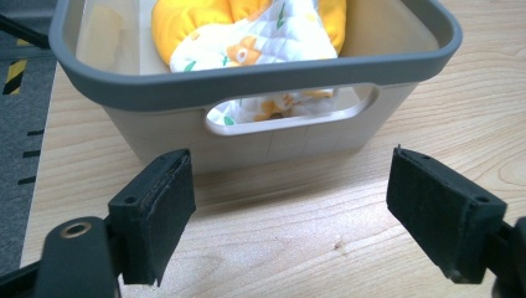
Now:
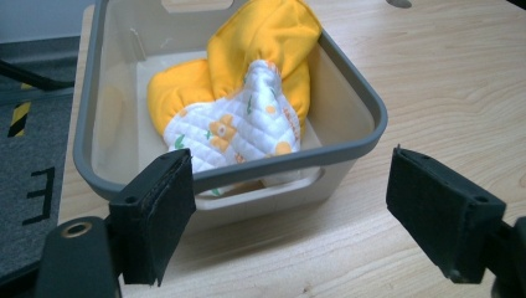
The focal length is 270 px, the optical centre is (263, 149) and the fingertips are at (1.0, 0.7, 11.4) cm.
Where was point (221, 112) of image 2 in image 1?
[242, 34]
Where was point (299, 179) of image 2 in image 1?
[339, 110]
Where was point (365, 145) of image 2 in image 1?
[435, 59]
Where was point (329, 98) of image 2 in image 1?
[371, 28]
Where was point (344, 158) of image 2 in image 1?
[405, 76]
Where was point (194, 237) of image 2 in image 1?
[204, 180]
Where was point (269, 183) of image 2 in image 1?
[300, 113]
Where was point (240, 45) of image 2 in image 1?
out of view
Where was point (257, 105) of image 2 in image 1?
[292, 12]
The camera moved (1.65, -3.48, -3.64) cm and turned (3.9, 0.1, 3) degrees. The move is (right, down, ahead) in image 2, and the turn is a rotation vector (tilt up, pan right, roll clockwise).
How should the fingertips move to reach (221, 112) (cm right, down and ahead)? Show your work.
Match in image 1: (242, 34)
Lens distortion: small
Corrected for the turn = (242, 34) rotated by (-3.9, -0.1, -3) degrees = (237, 56)
Disparity in y = 56 - 112 = -56 px
Pixels from centre = 56 - 149 = -93 px
Depth = (focal length * move down - pixels from centre * move ahead) / disparity = (270 * (-3.48) - (-93) * (-3.64)) / (-56) = (-939.6 - 338.52) / (-56) = -1278.12 / (-56) = 22.8 cm
Right of the camera = (x - centre x) * depth / focal length = (221 - 263) * 22.8 / 270 = -3.5 cm
Down from the camera = (y - centre y) * depth / focal length = (112 - 149) * 22.8 / 270 = -3.1 cm
From the fingertips = (right, down, depth) - fingertips = (-3.5, -3.1, 22.8) - (1.0, 0.7, 11.4) = (-4.5, -3.8, 11.4) cm
Between the fingers? no
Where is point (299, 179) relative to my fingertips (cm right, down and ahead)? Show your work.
Match in image 1: (339, 110)
Lens distortion: small
Corrected for the turn = (339, 110) rotated by (-3.9, -0.1, -3) degrees = (336, 125)
Disparity in y = 125 - 179 = -54 px
Pixels from centre = 125 - 149 = -24 px
Depth = (focal length * move down - pixels from centre * move ahead) / disparity = (270 * (-3.48) - (-24) * (-3.64)) / (-54) = (-939.6 - 87.36) / (-54) = -1026.96 / (-54) = 19.0 cm
Right of the camera = (x - centre x) * depth / focal length = (299 - 263) * 19.0 / 270 = 2.5 cm
Down from the camera = (y - centre y) * depth / focal length = (179 - 149) * 19.0 / 270 = 2.1 cm
From the fingertips = (right, down, depth) - fingertips = (2.5, 2.1, 19.0) - (1.0, 0.7, 11.4) = (1.5, 1.4, 7.6) cm
Between the fingers? no
